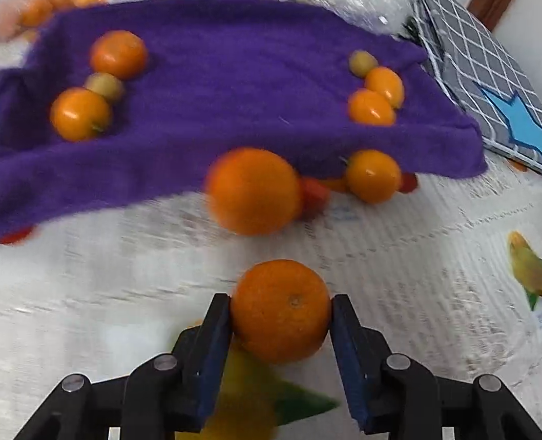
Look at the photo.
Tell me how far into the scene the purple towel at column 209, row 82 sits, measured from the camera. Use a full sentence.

The z-distance from the camera to the purple towel at column 209, row 82 is 21.4 cm.

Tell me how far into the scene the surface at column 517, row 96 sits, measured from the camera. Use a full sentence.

The z-distance from the camera to the surface at column 517, row 96 is 32.4 cm.

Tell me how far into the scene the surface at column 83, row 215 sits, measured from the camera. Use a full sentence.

The z-distance from the camera to the surface at column 83, row 215 is 14.5 cm.

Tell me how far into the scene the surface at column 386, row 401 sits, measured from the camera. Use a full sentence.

The z-distance from the camera to the surface at column 386, row 401 is 6.7 cm.

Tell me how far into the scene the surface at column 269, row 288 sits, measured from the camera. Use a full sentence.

The z-distance from the camera to the surface at column 269, row 288 is 10.8 cm.

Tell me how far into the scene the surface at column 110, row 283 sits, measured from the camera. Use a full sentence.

The z-distance from the camera to the surface at column 110, row 283 is 13.1 cm.

